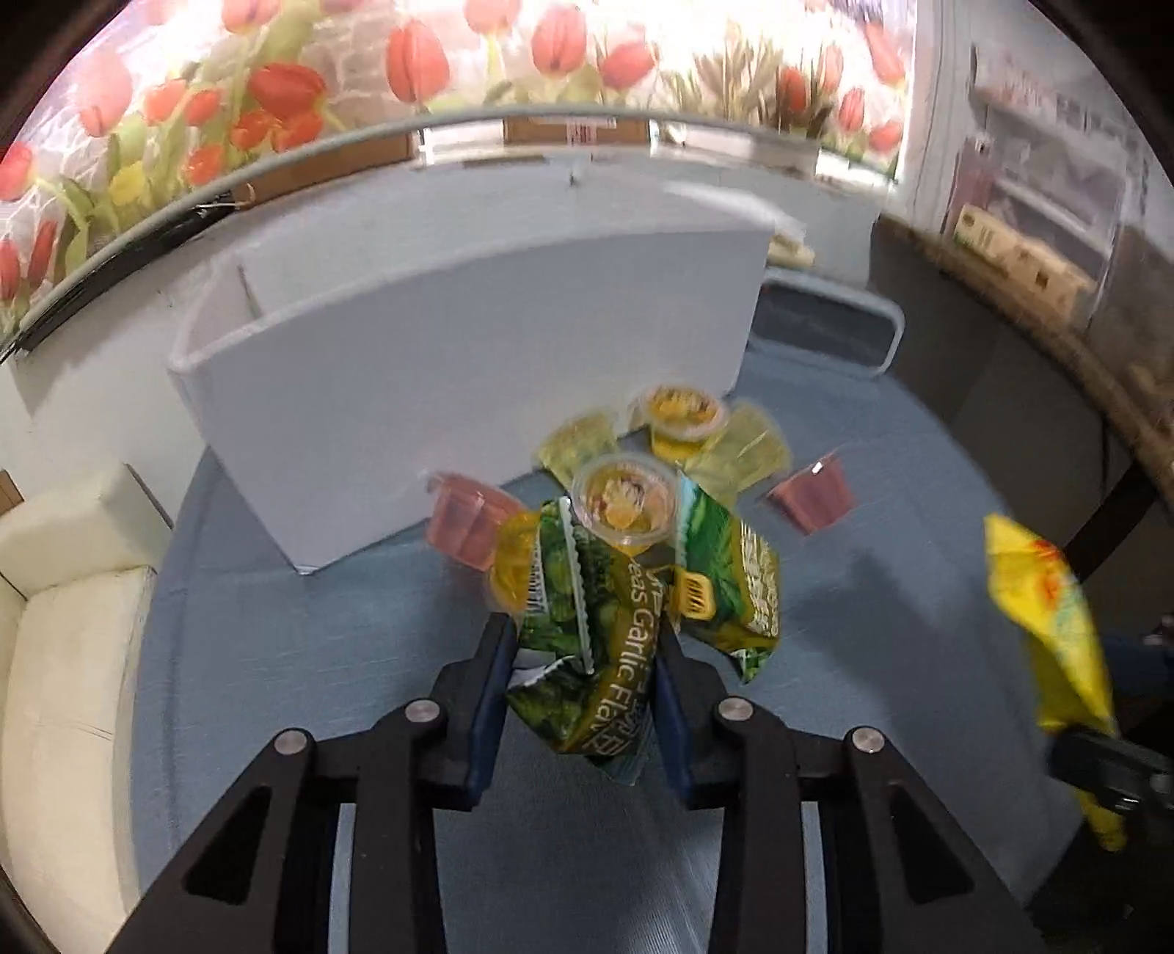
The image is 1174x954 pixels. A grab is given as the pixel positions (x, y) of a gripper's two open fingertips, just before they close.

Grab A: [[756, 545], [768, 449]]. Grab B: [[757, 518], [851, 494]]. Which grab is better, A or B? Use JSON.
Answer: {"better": "B", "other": "slips"}

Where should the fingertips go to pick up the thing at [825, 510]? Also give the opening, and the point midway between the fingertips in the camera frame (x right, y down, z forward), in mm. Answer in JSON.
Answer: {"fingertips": [[798, 466], [826, 555]], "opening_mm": 59, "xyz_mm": [120, 0, 210]}

